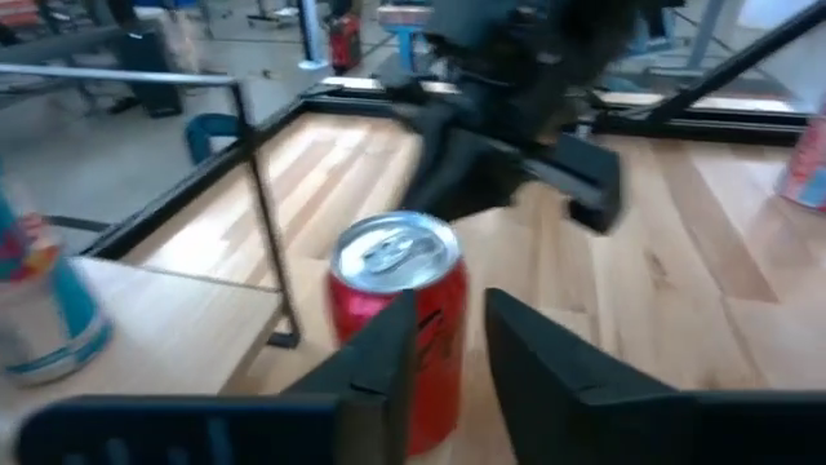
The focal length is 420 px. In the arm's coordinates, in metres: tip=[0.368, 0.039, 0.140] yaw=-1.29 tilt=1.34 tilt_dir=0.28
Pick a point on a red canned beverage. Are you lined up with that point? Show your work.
Red canned beverage: at (396, 253)
Spot straight below the gripper: below the image
Gap right in the image: about -0.019 m
Gap up in the image: about 0.062 m
Image right, in the arm's axes = (cos(yaw), sin(yaw)) = (cos(-1.29), sin(-1.29)) = (0.277, -0.961)
Image up, in the arm's axes = (-sin(yaw), cos(yaw)) = (0.961, 0.277)
Move = gap right * image right + gap up * image up = -0.019 * (0.277, -0.961) + 0.062 * (0.961, 0.277) = (0.054, 0.035) m
New position = tip + move = (0.368, 0.039) + (0.054, 0.035) = (0.422, 0.074) m
Distance to move = sqrt(0.054^2 + 0.035^2) = 0.064 m
Lined up (within 0.02 m)? 0.064 >= 0.02, so no
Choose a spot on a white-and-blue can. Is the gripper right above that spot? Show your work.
White-and-blue can: at (56, 327)
Spot straight below the gripper: below the image
Gap right in the image: about -0.193 m
Gap up in the image: about 0.068 m
Image right, in the arm's axes = (cos(yaw), sin(yaw)) = (cos(-1.29), sin(-1.29)) = (0.277, -0.961)
Image up, in the arm's axes = (-sin(yaw), cos(yaw)) = (0.961, 0.277)
Move = gap right * image right + gap up * image up = -0.193 * (0.277, -0.961) + 0.068 * (0.961, 0.277) = (0.012, 0.204) m
New position = tip + move = (0.368, 0.039) + (0.012, 0.204) = (0.380, 0.243) m
Distance to move = sqrt(0.012^2 + 0.204^2) = 0.204 m
Lined up (within 0.02 m)? 0.204 >= 0.02, so no
